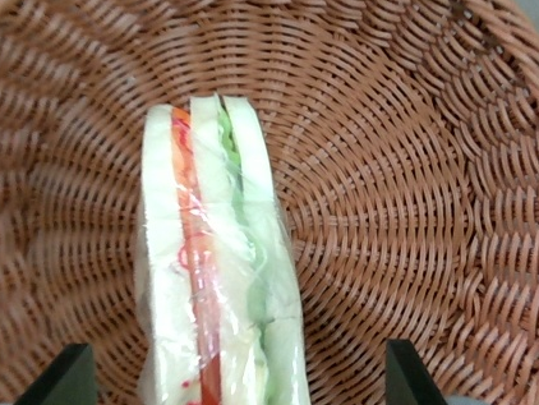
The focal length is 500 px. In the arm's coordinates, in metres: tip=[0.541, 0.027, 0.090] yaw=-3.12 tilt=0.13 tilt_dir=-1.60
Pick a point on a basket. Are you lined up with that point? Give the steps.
Basket: at (436, 133)
Where the gripper would land: (236, 325)
Gap right in the image ≈ 0.094 m
Gap up in the image ≈ 0.065 m
Image right, in the arm's axes = (cos(yaw), sin(yaw)) = (cos(-3.12), sin(-3.12)) = (-1.000, -0.022)
Image up, in the arm's axes = (-sin(yaw), cos(yaw)) = (0.022, -1.000)
Move = gap right * image right + gap up * image up = 0.094 * (-1.000, -0.022) + 0.065 * (0.022, -1.000) = (-0.093, -0.067) m
Target = tip + move = (0.541, 0.027) + (-0.093, -0.067) = (0.448, -0.040) m
Length of the move = sqrt((-0.093)^2 + (-0.067)^2) = 0.115 m
Lined up (within 0.02 m)? 0.115 >= 0.02, so no
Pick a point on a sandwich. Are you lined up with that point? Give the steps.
Sandwich: at (220, 288)
Where the gripper would land: (236, 325)
Gap right in the image ≈ -0.005 m
Gap up in the image ≈ 0.014 m
Image right, in the arm's axes = (cos(yaw), sin(yaw)) = (cos(-3.12), sin(-3.12)) = (-1.000, -0.022)
Image up, in the arm's axes = (-sin(yaw), cos(yaw)) = (0.022, -1.000)
Move = gap right * image right + gap up * image up = -0.005 * (-1.000, -0.022) + 0.014 * (0.022, -1.000) = (0.005, -0.014) m
Target = tip + move = (0.541, 0.027) + (0.005, -0.014) = (0.546, 0.013) m
Length of the move = sqrt(0.005^2 + (-0.014)^2) = 0.015 m
Lined up (within 0.02 m)? 0.015 < 0.02, so yes
